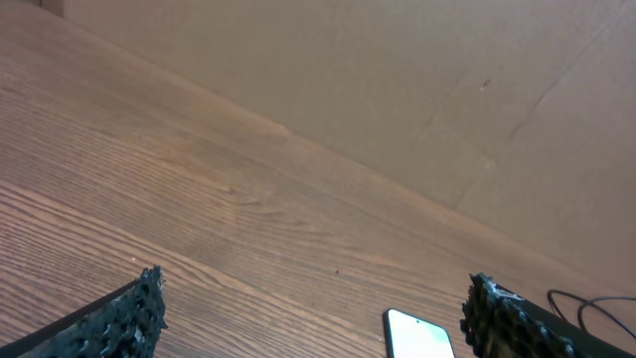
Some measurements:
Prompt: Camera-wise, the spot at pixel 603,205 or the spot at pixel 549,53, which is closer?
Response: spot at pixel 549,53

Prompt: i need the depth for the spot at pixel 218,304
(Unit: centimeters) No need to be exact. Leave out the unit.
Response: 26

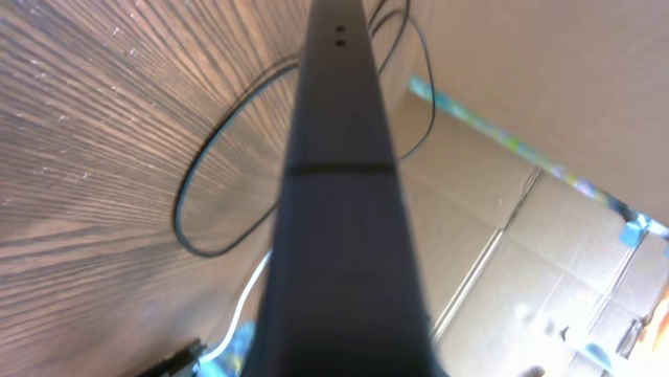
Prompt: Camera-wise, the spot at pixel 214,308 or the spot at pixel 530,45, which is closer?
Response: spot at pixel 214,308

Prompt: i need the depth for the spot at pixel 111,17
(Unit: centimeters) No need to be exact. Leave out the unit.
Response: 14

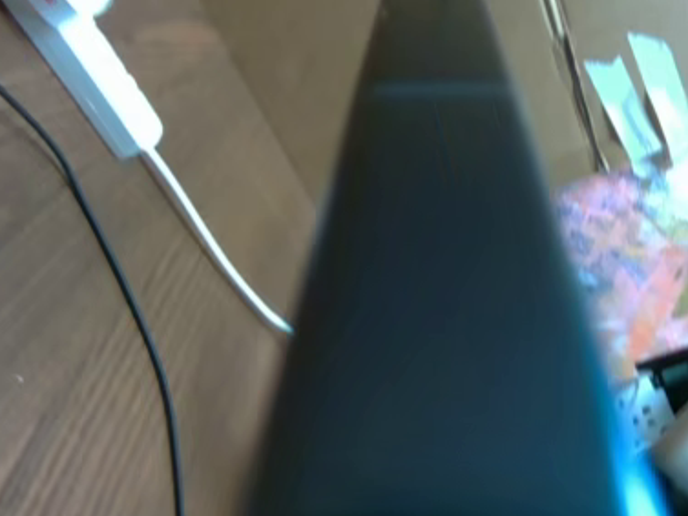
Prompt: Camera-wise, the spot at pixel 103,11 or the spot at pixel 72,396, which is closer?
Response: spot at pixel 72,396

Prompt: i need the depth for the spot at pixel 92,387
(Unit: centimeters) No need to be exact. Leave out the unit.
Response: 40

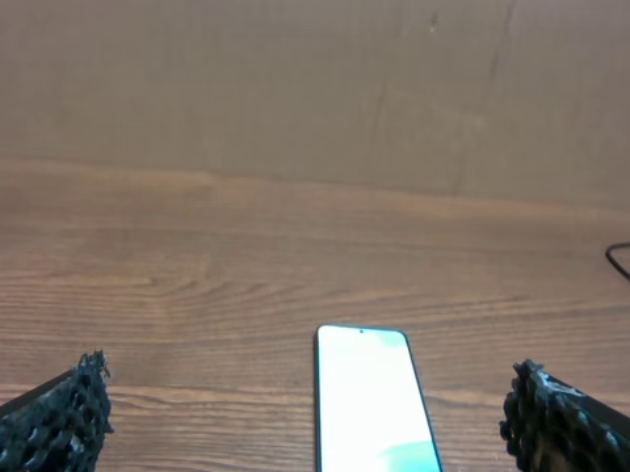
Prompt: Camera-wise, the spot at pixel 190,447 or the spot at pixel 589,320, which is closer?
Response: spot at pixel 190,447

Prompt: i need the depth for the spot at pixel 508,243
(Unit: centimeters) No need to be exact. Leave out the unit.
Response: 54

